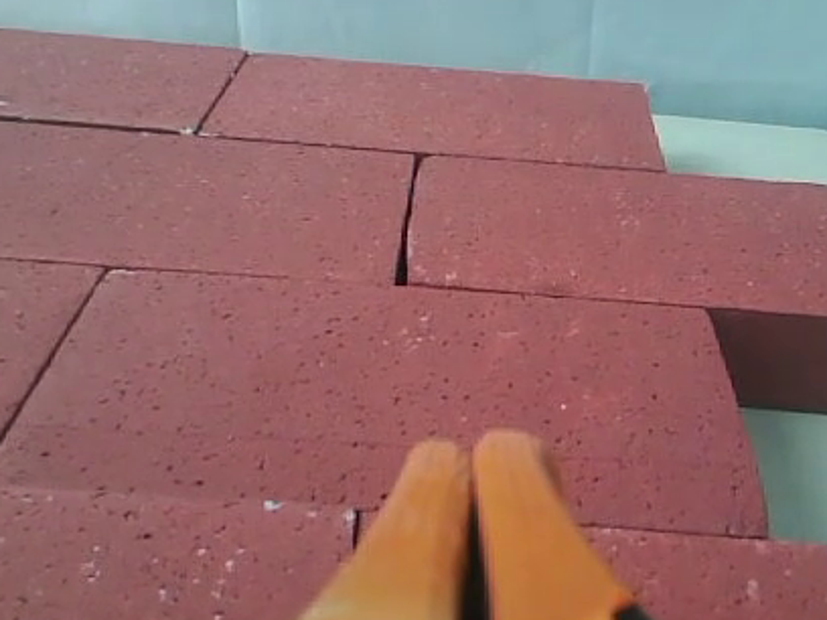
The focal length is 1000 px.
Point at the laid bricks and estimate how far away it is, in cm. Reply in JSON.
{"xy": [384, 392], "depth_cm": 34.0}
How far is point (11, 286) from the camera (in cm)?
37.8
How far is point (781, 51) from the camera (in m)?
0.66
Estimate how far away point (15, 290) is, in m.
0.38
